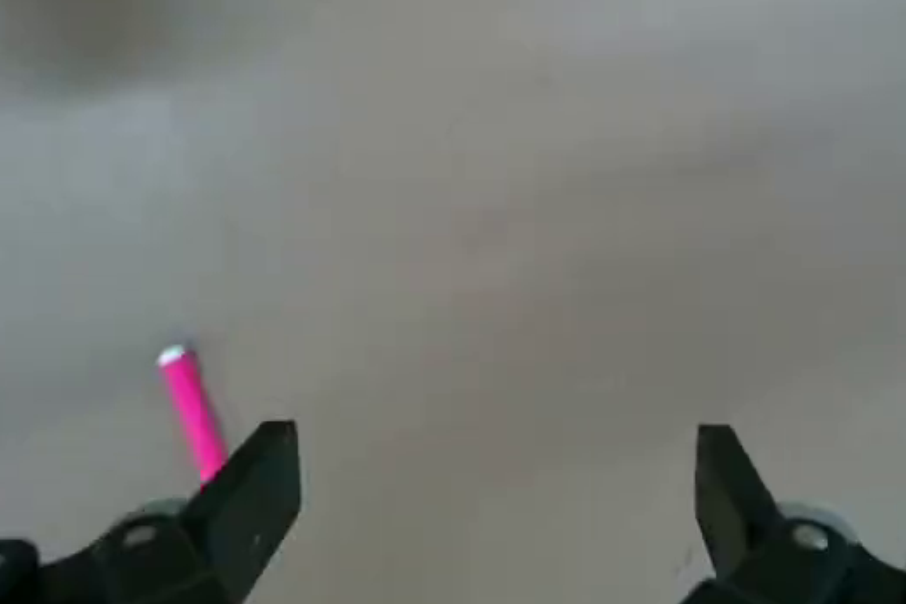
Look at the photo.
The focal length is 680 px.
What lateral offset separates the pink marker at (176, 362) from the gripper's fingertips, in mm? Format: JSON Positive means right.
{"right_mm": -228}
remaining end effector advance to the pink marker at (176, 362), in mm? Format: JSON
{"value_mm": 263}
